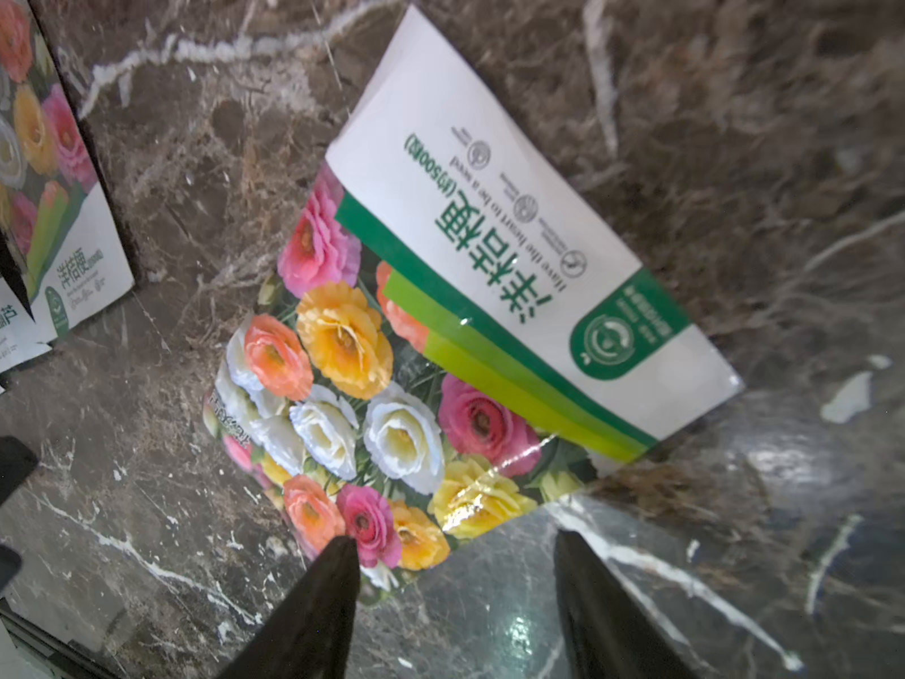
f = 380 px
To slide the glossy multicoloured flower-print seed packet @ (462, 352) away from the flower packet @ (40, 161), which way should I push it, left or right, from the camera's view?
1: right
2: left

1

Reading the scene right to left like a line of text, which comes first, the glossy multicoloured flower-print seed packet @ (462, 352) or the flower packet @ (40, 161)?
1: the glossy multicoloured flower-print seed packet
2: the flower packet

1

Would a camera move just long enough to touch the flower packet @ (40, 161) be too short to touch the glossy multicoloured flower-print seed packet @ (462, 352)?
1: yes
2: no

2

